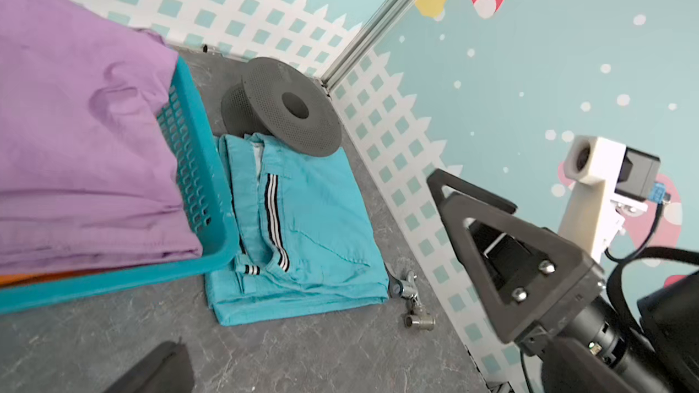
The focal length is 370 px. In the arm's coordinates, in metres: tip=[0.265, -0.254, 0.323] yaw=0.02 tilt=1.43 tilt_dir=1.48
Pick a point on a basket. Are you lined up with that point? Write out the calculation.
Basket: pixel (27, 298)
Where the gripper would land if it went straight down: below the image
Gap right in the image ≈ -0.090 m
Gap up in the image ≈ 0.085 m
Image right, in the arm's axes = (cos(yaw), sin(yaw)) = (cos(0.02), sin(0.02)) = (1.000, 0.020)
Image up, in the arm's axes = (-sin(yaw), cos(yaw)) = (-0.020, 1.000)
Move = gap right × image right + gap up × image up = -0.090 × (1.000, 0.020) + 0.085 × (-0.020, 1.000) = (-0.092, 0.083) m
Goal = tip + move = (0.265, -0.254) + (-0.092, 0.083) = (0.173, -0.171) m
Length of the move = √((-0.092)² + 0.083²) = 0.124 m
Lined up (within 0.02 m)? 0.124 ≥ 0.02, so no
